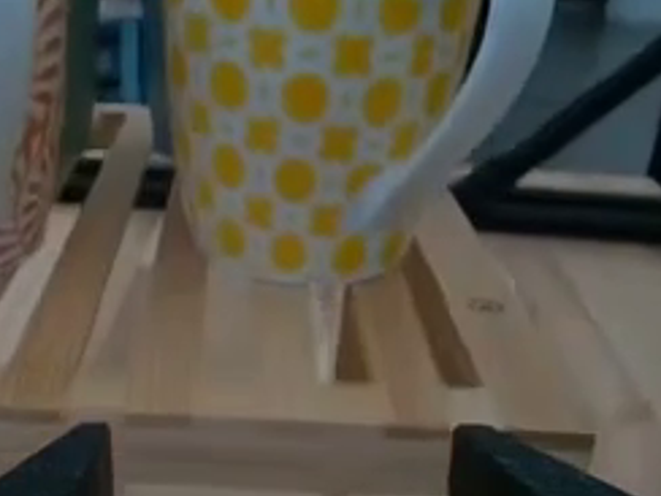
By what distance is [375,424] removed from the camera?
177 millimetres

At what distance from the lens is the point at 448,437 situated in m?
0.179

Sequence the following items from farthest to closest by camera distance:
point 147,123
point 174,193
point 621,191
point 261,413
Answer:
point 621,191
point 147,123
point 174,193
point 261,413

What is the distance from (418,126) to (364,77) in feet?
0.064

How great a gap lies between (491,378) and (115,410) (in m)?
0.083

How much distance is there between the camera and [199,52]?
0.215 m

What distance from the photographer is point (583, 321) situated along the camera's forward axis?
1.985ft

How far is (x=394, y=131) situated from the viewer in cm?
21.1

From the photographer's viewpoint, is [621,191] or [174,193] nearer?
[174,193]

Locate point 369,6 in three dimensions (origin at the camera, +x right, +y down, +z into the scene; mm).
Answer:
(8, -51, 196)

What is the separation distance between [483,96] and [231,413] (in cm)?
8.4

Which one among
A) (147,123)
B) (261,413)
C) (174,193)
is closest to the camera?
(261,413)

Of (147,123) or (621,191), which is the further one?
(621,191)

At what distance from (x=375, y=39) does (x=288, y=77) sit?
0.069ft

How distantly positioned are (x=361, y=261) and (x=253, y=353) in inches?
1.84

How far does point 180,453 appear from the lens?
174 mm

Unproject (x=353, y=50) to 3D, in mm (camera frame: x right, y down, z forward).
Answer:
(4, -43, 200)

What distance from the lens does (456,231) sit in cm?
27.3

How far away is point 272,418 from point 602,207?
0.669 metres

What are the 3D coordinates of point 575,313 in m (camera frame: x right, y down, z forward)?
(0.162, 0.045, 0.612)

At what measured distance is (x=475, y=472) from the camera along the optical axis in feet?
0.327

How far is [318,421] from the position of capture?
176 mm
